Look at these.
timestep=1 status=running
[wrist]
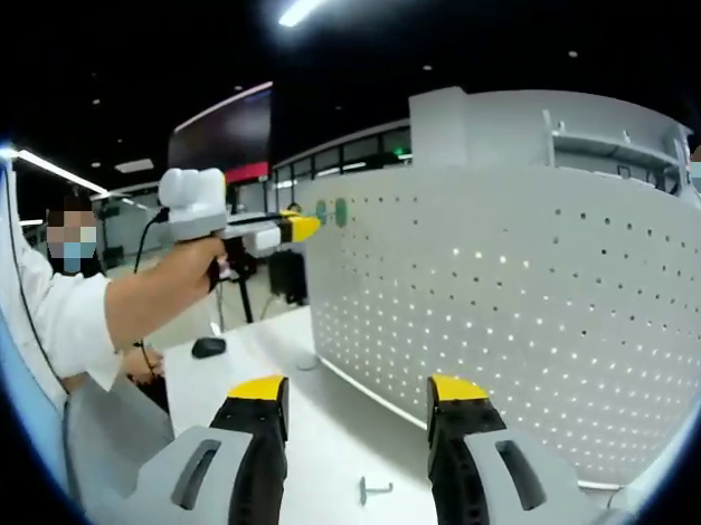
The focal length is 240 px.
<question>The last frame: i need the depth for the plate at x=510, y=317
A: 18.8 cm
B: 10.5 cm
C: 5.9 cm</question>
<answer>A</answer>
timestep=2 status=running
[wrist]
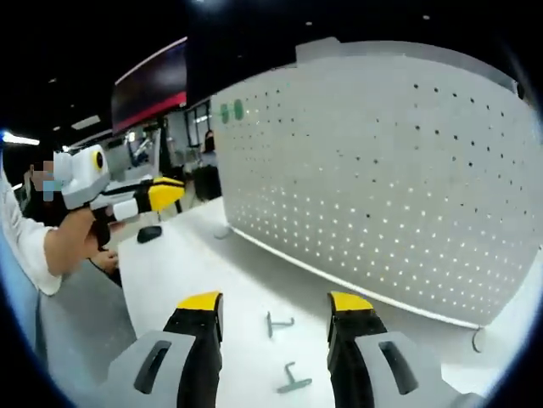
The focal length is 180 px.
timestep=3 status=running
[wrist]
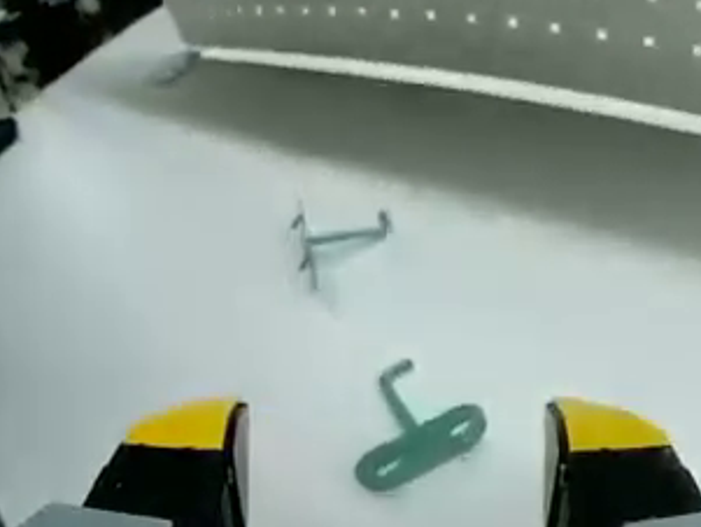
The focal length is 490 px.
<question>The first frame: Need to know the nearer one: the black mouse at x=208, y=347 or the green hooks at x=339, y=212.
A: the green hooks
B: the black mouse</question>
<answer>A</answer>
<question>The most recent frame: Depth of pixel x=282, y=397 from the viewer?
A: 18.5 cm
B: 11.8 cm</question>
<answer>A</answer>
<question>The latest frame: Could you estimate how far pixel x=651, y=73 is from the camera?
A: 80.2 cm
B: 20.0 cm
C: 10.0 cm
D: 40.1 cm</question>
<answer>B</answer>
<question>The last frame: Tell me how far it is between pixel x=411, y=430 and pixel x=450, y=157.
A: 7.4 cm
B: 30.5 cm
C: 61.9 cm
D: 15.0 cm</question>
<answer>D</answer>
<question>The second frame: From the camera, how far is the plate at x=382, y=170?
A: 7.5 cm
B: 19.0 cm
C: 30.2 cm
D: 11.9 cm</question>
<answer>B</answer>
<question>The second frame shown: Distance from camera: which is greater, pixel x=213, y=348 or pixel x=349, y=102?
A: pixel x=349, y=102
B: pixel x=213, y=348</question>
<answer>A</answer>
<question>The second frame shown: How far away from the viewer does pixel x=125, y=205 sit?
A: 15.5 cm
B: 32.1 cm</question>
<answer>A</answer>
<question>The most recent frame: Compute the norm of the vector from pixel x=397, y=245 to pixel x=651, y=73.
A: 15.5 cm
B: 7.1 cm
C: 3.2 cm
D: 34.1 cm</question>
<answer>A</answer>
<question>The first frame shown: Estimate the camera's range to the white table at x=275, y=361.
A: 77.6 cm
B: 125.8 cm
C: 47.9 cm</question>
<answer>C</answer>
